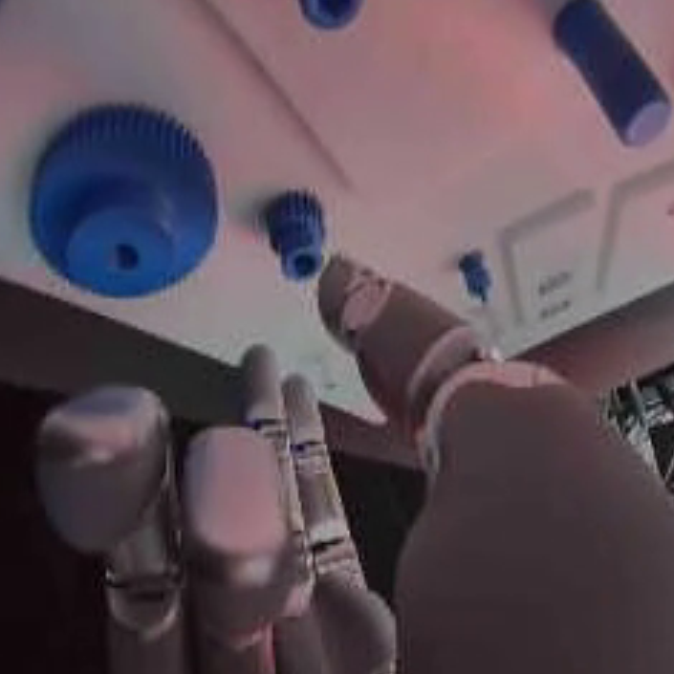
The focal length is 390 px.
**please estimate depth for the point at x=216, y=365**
23.6 centimeters

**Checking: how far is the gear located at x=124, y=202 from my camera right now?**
10.4 centimeters

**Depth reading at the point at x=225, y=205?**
14.4 centimeters

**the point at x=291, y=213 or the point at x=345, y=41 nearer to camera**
The point at x=345, y=41

